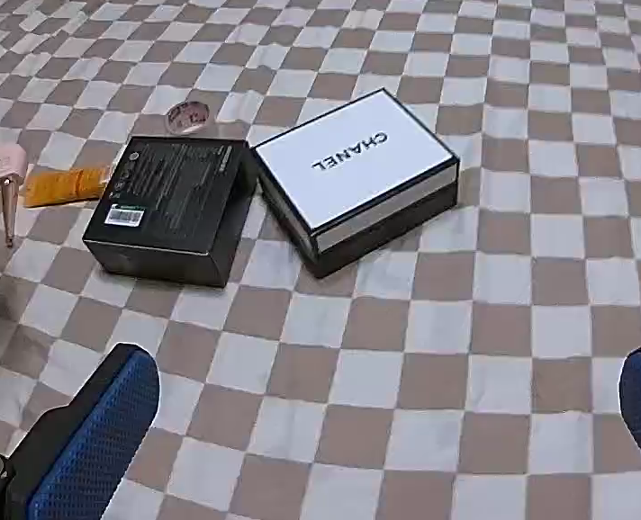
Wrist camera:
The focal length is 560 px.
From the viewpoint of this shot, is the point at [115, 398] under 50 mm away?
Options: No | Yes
No
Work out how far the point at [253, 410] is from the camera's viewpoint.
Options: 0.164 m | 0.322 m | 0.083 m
0.322 m
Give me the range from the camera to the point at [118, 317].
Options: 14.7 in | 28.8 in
14.7 in
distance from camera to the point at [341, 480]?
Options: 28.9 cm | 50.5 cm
28.9 cm
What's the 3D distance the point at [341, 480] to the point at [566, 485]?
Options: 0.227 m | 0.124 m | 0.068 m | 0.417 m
0.124 m
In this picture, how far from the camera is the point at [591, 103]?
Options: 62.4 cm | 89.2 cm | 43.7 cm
43.7 cm
